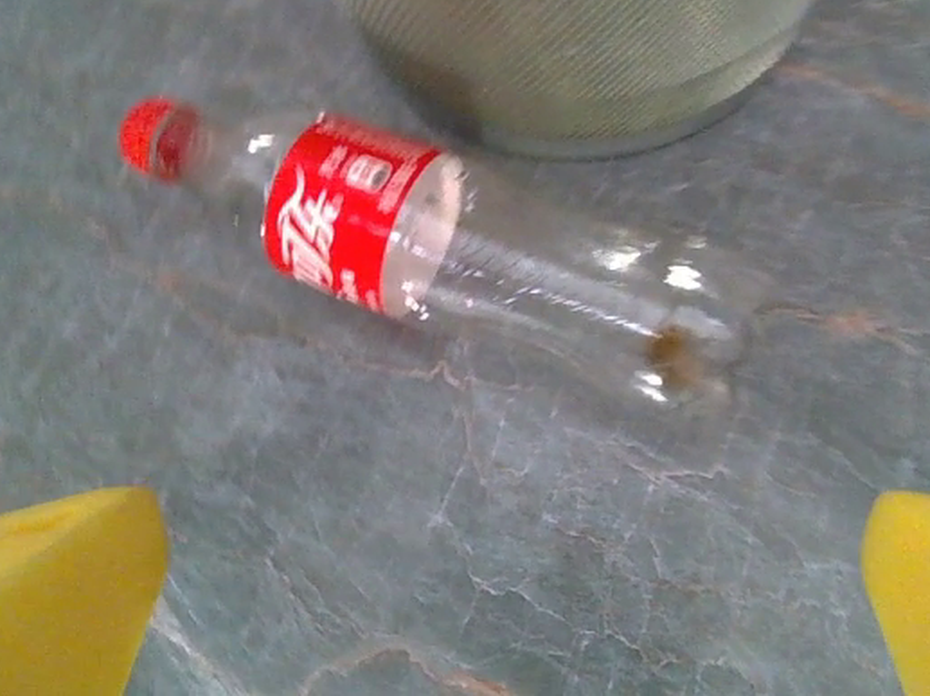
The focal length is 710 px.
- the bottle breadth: 6.1 centimeters
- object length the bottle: 24.6 centimeters
